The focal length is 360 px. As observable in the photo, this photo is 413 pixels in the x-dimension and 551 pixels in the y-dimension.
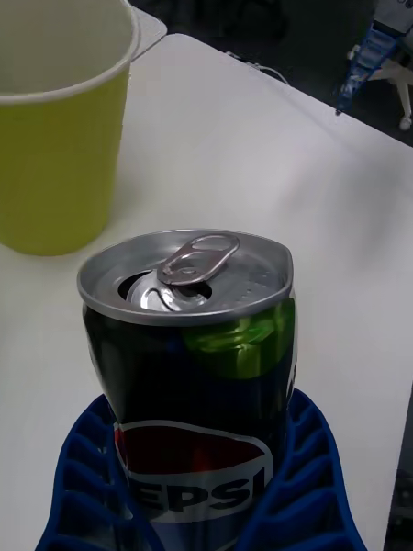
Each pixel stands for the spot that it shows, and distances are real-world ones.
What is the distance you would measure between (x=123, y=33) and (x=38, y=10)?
106 millimetres

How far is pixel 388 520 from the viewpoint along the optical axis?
0.36m

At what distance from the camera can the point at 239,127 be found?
606 millimetres

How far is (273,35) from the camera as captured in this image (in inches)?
93.73

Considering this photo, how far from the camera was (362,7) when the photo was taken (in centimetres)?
283.2

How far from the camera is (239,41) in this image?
2.27 m

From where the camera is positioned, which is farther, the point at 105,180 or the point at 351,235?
the point at 351,235

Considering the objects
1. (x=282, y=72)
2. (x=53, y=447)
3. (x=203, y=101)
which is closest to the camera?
(x=53, y=447)

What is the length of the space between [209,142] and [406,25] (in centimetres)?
31.2

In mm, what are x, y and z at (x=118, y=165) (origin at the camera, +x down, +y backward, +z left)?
(-157, -512, 125)

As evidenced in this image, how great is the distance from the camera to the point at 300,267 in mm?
489

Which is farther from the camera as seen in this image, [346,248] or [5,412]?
[346,248]

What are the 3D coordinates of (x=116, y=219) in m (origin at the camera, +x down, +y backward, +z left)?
(-0.072, -0.466, 0.117)

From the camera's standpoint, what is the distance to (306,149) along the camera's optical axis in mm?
613

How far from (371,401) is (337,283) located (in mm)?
154

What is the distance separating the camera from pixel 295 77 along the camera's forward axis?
86.42 inches

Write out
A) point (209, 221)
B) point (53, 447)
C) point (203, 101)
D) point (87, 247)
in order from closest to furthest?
point (53, 447)
point (87, 247)
point (209, 221)
point (203, 101)

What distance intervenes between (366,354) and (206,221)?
265 millimetres

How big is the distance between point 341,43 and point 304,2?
51.9 centimetres

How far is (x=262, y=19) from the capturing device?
2.45 m

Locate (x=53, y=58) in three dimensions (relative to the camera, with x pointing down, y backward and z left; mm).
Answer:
(-230, -375, 161)

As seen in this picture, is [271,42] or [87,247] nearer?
[87,247]

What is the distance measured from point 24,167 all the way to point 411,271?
512mm
